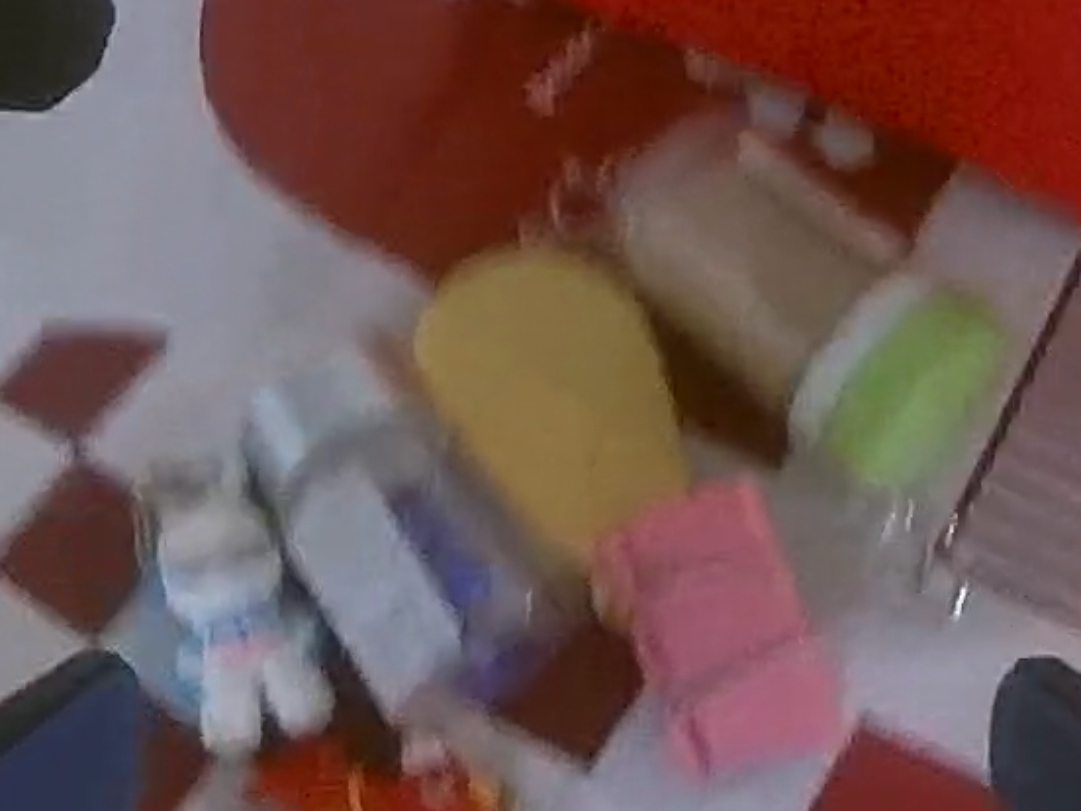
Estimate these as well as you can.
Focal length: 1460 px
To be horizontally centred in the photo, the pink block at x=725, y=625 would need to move left.
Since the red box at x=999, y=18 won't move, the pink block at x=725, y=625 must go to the right in the image to meet it.
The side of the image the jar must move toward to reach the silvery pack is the left.
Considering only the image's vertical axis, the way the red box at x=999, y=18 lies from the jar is up.
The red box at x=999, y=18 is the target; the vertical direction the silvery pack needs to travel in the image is up.
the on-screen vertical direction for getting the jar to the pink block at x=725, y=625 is down
